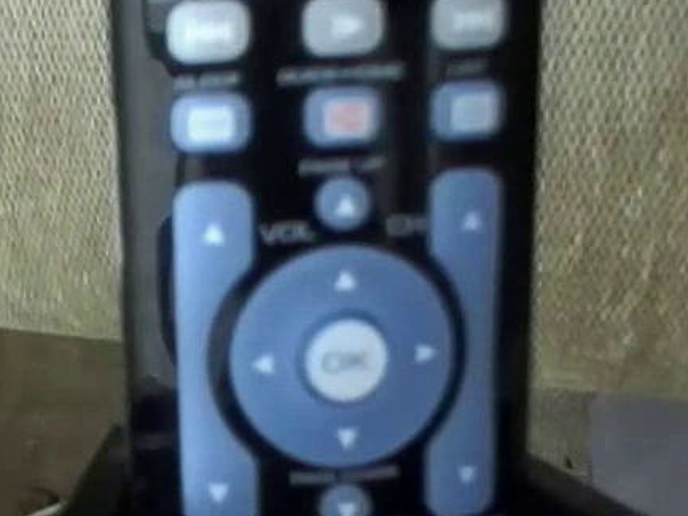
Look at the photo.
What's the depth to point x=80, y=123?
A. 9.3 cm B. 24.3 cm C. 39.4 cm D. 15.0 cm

C

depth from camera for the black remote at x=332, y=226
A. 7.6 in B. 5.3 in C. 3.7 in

B

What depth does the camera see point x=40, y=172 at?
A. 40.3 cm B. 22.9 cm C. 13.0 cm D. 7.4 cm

A

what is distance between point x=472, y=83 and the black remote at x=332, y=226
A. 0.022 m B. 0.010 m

A

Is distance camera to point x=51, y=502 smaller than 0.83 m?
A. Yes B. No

B

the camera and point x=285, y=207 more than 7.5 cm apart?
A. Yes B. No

A

